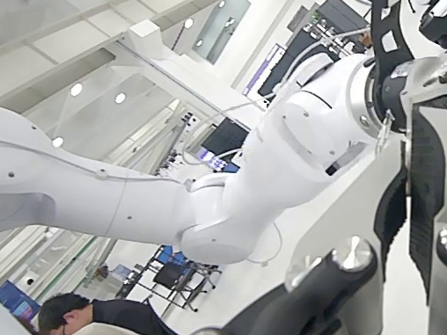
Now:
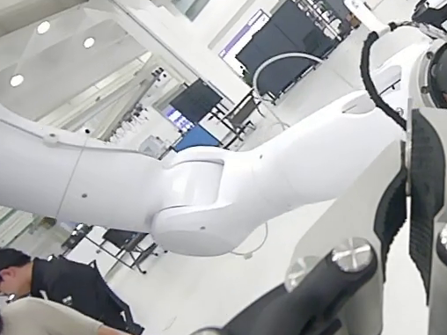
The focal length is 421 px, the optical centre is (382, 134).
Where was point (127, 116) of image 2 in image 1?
[163, 163]
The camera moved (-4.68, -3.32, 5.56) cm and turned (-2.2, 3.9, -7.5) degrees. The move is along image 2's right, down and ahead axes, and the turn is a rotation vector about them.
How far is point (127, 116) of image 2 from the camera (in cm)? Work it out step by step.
Same point in image 1: (163, 163)
Lens distortion: too large to triangulate
Depth ≈ 643.8 cm
